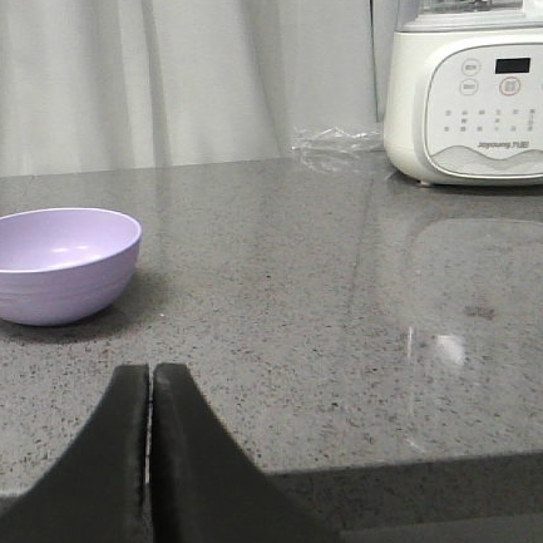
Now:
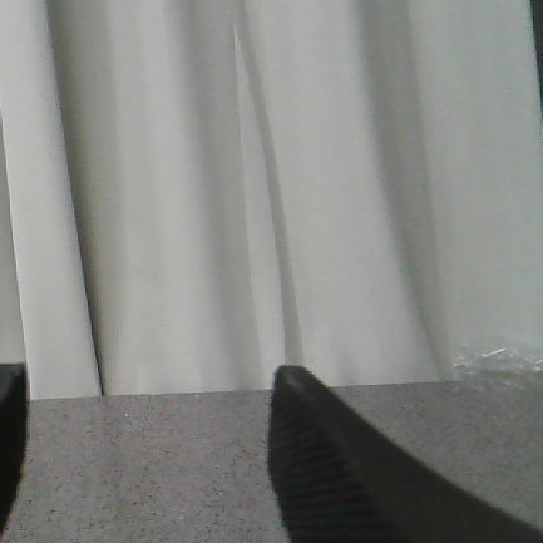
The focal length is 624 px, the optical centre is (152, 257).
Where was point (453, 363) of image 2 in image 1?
[292, 144]
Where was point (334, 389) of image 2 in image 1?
[194, 169]
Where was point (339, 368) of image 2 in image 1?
[199, 150]
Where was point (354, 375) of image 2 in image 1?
[211, 155]
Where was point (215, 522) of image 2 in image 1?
hidden
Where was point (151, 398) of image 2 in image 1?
[35, 181]
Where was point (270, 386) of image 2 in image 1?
[141, 170]
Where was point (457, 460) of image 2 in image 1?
[283, 189]
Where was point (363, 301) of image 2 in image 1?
[218, 89]
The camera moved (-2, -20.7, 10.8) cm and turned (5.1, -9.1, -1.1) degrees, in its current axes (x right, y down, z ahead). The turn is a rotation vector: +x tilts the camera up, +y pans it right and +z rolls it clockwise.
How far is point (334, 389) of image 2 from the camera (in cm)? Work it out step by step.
Same point in image 1: (194, 169)
Lens distortion: small
Corrected for the turn = (194, 169) rotated by (-5.1, 9.1, 1.1) degrees = (296, 226)
Parallax in y = 226 - 389 = -163 px
Pixels from centre = 226 - 257 = -31 px
Depth = (focal length * move down - pixels from centre * move ahead) / parallax = (624 * (-20.7) - (-31) * 10.8) / (-163) = (-12916.8 - (-334.8)) / (-163) = -12582 / (-163) = 77.2 cm
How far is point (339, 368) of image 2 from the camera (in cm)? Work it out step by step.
Same point in image 1: (199, 150)
Lens distortion: small
Corrected for the turn = (199, 150) rotated by (-5.1, 9.1, 1.1) degrees = (301, 207)
Parallax in y = 207 - 368 = -161 px
Pixels from centre = 207 - 257 = -50 px
Depth = (focal length * move down - pixels from centre * move ahead) / parallax = (624 * (-20.7) - (-50) * 10.8) / (-161) = (-12916.8 - (-540)) / (-161) = -12376.8 / (-161) = 76.9 cm
